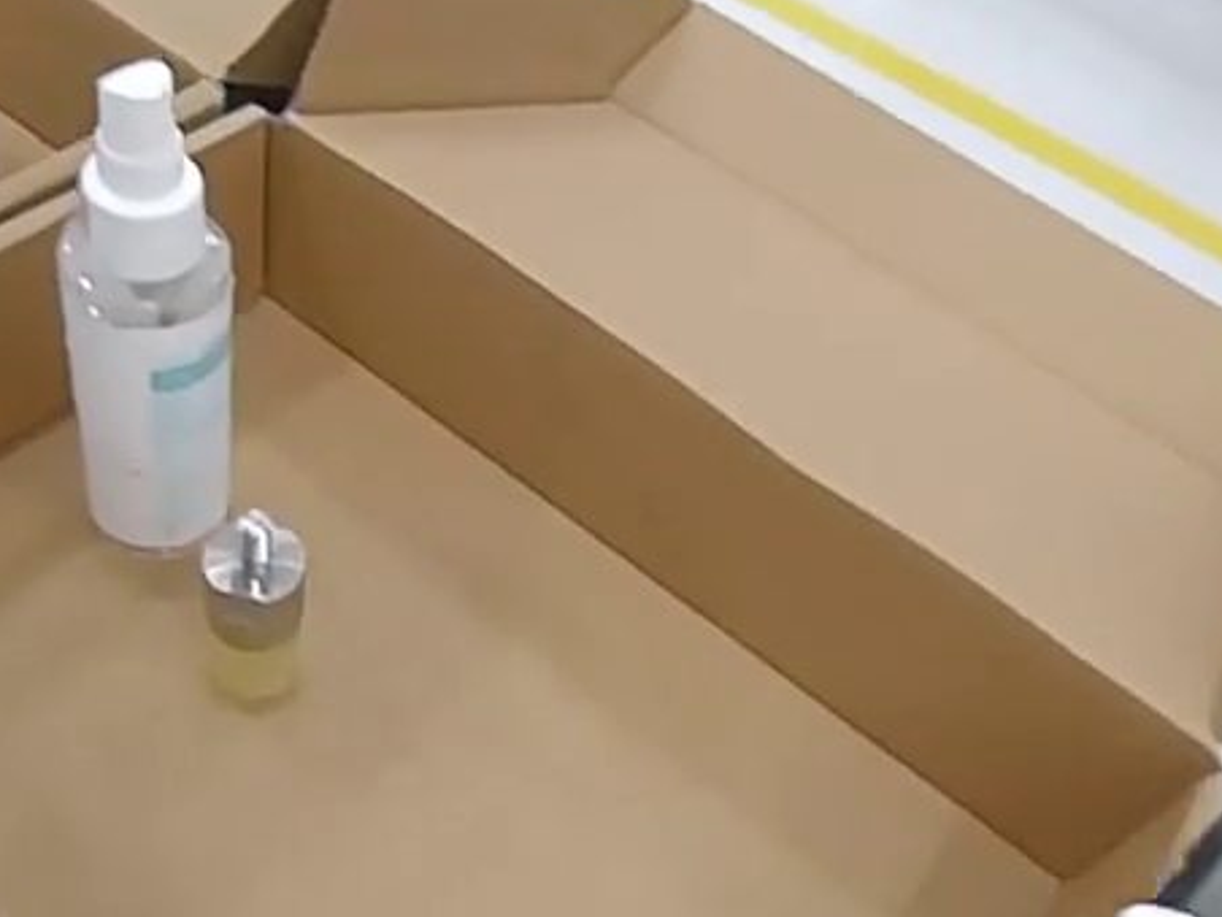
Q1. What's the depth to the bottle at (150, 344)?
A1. About 0.306 meters from the camera.

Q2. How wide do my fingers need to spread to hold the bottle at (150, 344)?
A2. Best guess: 0.039 meters.

